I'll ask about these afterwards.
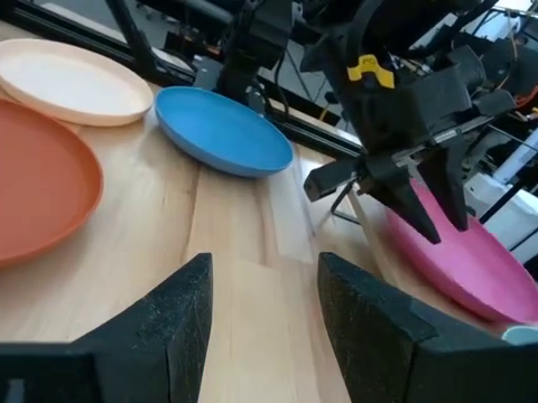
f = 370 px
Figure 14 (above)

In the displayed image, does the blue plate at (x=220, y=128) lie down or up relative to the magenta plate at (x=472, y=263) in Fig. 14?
Up.
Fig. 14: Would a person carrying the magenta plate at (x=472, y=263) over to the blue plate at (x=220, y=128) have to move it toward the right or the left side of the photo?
Left.
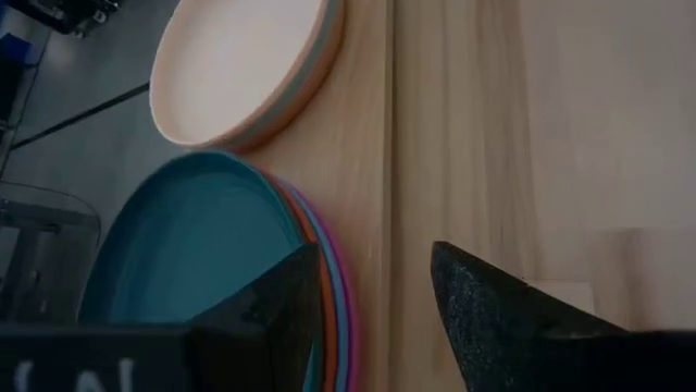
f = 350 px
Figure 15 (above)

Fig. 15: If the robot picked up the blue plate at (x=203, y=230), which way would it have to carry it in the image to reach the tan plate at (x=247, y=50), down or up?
Up.
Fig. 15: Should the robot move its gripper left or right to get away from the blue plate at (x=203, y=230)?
Right.
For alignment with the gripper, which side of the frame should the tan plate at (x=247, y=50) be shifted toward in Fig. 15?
Right.
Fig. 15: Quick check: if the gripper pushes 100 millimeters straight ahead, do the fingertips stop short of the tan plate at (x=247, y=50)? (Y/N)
Y.
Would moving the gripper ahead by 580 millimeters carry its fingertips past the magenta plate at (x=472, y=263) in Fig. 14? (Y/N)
Y.
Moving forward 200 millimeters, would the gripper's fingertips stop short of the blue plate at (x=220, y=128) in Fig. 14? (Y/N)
Y.
